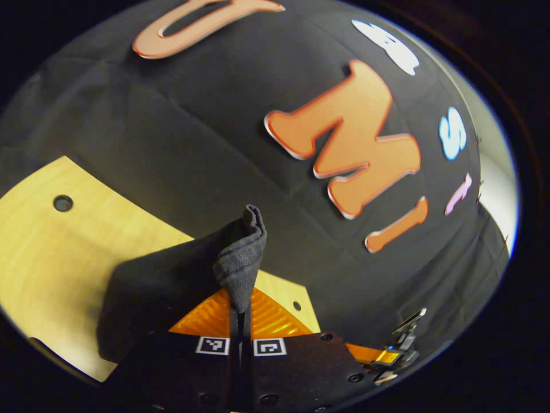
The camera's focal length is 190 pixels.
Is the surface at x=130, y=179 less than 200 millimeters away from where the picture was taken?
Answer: No
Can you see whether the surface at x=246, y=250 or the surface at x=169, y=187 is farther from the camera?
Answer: surface at x=169, y=187
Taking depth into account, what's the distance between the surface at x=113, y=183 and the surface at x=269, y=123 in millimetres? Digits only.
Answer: 466
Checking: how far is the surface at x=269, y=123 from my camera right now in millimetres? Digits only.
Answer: 309
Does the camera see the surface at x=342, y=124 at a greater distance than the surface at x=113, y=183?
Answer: No
